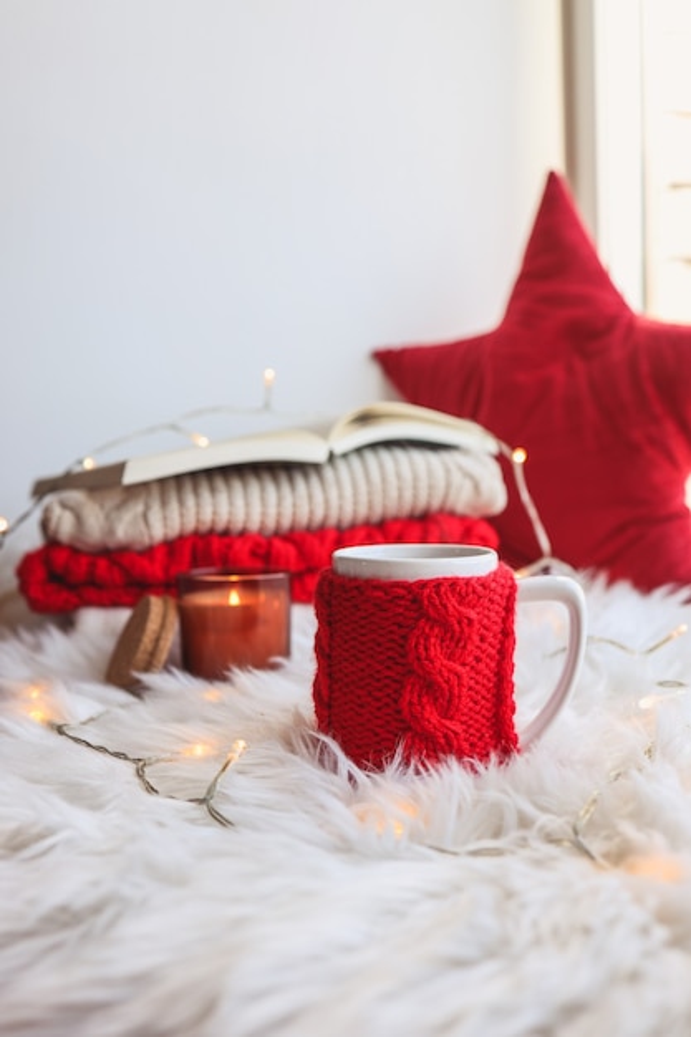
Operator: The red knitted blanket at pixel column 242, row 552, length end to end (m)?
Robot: 0.322 meters
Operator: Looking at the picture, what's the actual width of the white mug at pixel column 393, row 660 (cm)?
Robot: 13.6 centimeters
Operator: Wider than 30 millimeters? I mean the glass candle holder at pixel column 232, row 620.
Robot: Yes
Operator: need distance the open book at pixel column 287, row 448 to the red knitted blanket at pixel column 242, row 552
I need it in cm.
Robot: 7.8 centimeters
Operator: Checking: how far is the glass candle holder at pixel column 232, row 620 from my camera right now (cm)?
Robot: 100.1 centimeters
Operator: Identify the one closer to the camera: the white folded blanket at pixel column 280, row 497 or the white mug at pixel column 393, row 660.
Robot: The white mug
